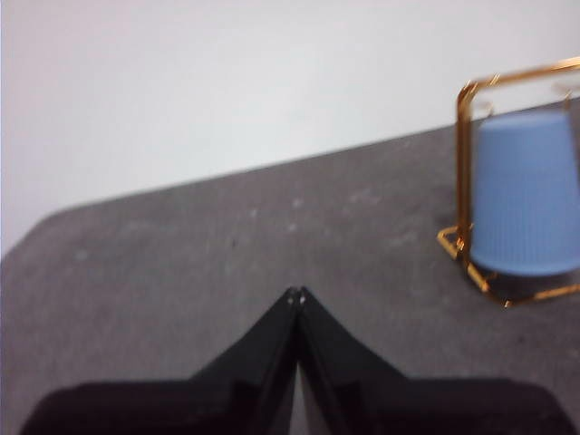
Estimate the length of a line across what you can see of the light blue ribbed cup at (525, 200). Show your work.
Actual size ≈ 11.6 cm
Opposite edges: (525, 112), (525, 275)
Size in the image = 275 - 112 = 163 px
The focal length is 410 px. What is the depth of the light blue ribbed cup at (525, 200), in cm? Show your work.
Depth = focal length * actual size / size in the image = 410 * 11.6 / 163 = 29.2 cm
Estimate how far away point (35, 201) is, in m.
0.725
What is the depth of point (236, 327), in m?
0.373
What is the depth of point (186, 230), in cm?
56.6
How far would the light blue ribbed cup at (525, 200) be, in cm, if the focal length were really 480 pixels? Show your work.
Depth = focal length * actual size / size in the image = 480 * 11.6 / 163 = 34.2 cm
